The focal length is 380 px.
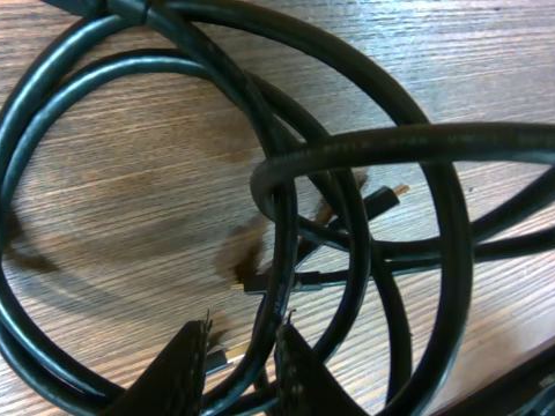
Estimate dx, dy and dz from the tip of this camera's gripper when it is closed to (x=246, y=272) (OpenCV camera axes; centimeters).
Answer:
(-0.3, -0.8, 5.8)

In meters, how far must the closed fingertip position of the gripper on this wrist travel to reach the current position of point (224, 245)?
0.05

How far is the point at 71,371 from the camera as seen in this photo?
106mm

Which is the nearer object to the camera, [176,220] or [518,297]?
[176,220]

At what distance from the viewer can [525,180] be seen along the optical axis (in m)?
0.23

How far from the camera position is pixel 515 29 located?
165 millimetres

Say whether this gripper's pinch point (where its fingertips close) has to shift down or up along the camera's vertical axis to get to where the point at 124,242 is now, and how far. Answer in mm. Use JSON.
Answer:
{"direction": "up", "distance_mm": 23}

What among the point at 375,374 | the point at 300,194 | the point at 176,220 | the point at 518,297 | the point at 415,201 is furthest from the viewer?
the point at 518,297

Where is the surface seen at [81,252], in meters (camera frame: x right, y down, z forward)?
(-0.062, 0.014, 0.113)

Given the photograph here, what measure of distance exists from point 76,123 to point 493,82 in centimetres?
17.1

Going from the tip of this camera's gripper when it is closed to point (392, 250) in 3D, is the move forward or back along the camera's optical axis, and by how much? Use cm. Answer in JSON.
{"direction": "forward", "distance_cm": 2.3}

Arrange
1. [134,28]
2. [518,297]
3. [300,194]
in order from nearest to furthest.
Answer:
[134,28] < [300,194] < [518,297]

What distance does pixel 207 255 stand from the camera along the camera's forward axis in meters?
0.14

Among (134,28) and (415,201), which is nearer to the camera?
(134,28)

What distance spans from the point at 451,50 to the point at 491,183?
9.1 cm

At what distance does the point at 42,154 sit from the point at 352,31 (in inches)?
4.04

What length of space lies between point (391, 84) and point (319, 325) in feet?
0.45

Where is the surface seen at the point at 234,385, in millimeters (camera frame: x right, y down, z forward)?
(-12, 49, 102)

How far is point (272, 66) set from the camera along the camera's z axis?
118mm

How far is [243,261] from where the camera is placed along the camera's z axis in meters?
0.15

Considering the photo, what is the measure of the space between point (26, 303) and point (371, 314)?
0.17 m

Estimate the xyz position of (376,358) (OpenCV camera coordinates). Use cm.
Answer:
(6.2, 9.6, 24.3)

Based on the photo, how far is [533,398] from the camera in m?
0.38

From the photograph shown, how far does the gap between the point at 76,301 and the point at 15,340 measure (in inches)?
0.86

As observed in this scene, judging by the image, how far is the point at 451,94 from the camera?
0.539 feet

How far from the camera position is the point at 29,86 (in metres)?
0.08
